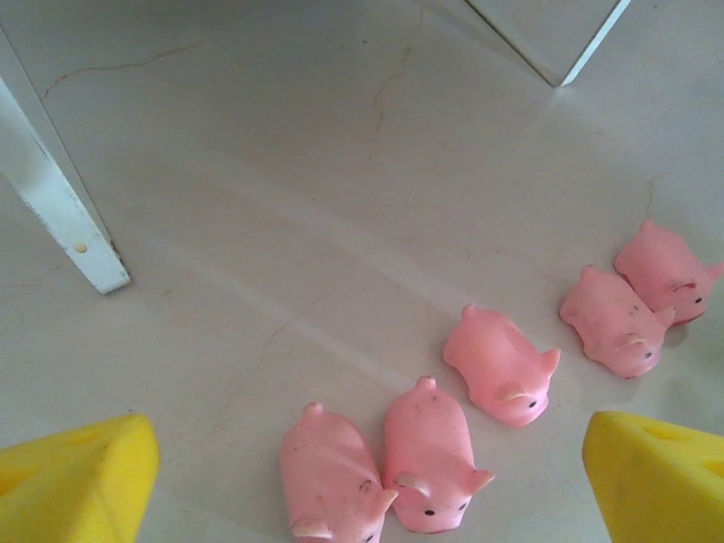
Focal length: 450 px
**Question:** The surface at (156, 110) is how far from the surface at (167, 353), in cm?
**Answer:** 12 cm.

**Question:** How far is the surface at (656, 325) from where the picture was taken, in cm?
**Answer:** 18 cm.

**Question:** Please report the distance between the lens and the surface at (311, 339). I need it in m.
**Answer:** 0.18 m.

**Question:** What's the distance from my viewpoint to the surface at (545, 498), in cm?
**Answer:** 17 cm.

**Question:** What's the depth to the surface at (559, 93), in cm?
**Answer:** 28 cm.

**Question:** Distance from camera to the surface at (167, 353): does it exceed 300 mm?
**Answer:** No.

